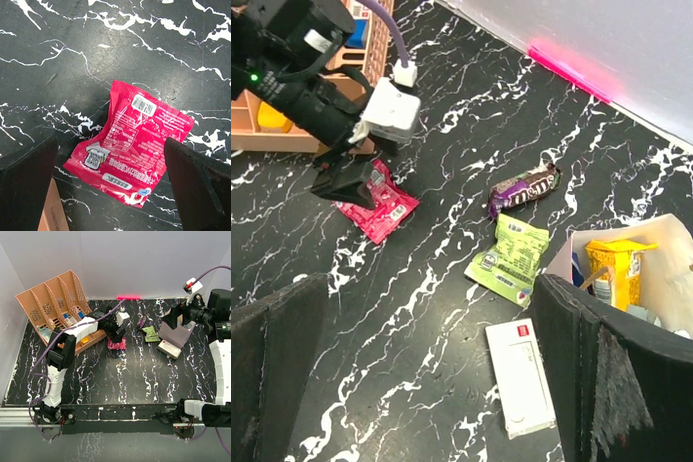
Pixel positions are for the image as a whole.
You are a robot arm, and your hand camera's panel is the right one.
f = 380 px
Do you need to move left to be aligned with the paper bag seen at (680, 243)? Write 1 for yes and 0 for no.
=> 0
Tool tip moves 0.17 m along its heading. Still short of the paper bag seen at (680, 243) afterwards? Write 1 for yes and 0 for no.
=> 0
